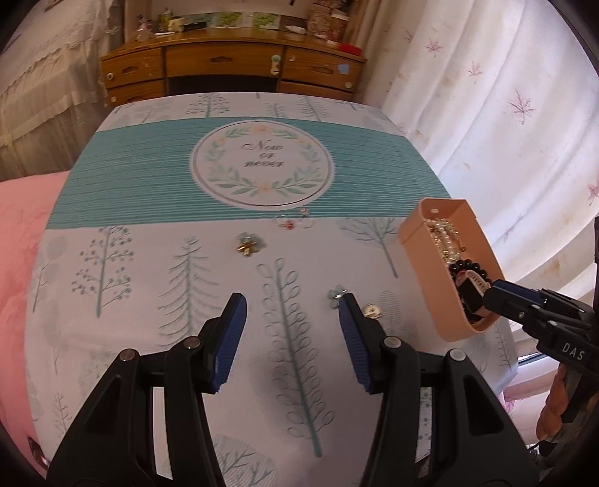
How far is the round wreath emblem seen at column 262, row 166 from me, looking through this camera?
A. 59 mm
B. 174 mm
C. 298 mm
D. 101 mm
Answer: C
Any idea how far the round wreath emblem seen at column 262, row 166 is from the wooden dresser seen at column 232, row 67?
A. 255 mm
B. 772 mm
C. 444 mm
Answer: B
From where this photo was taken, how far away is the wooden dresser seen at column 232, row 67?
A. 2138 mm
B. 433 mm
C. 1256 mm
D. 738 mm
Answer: D
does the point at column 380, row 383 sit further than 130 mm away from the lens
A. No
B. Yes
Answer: A
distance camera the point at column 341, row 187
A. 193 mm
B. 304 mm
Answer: B
